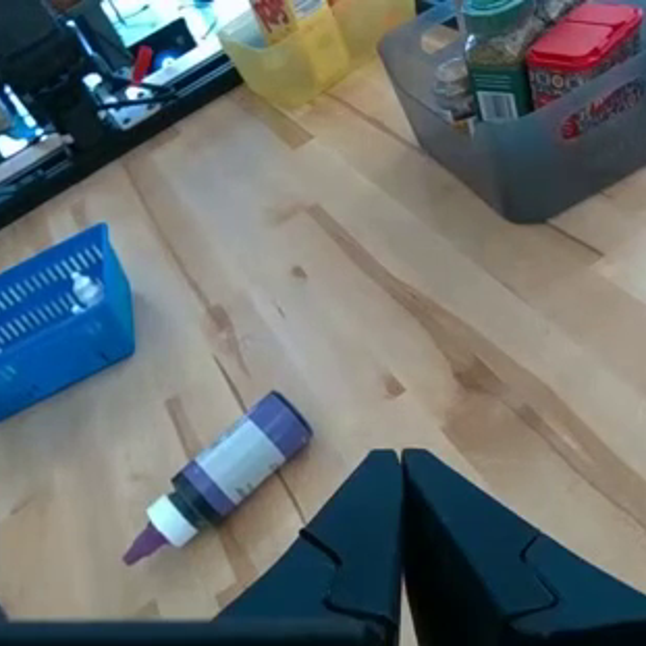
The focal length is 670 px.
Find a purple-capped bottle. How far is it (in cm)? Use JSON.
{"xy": [260, 443], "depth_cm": 36.0}
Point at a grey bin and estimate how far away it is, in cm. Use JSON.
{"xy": [532, 169], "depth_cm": 40.3}
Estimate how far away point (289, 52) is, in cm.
63.7
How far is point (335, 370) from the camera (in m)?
0.417
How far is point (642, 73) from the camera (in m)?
0.381
